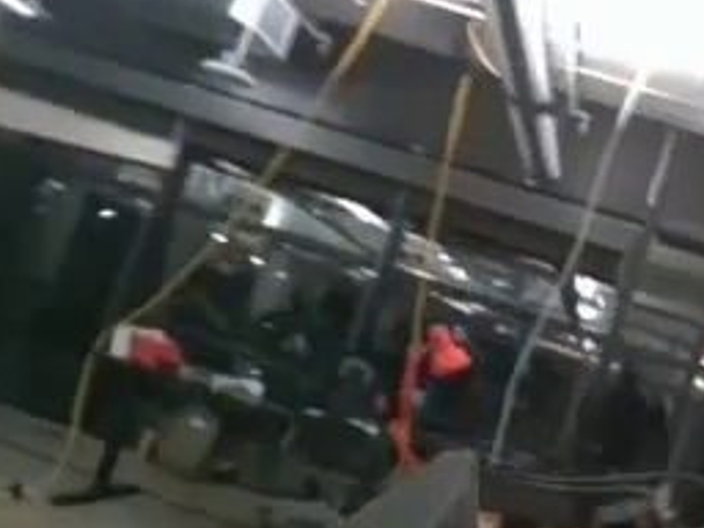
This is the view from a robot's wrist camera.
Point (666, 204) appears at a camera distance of 524.7 cm.
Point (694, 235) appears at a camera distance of 518.2 cm.
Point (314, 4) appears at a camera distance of 580.2 cm.
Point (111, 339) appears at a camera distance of 495.1 cm.
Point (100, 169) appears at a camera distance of 596.1 cm.
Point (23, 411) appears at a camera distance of 578.3 cm.
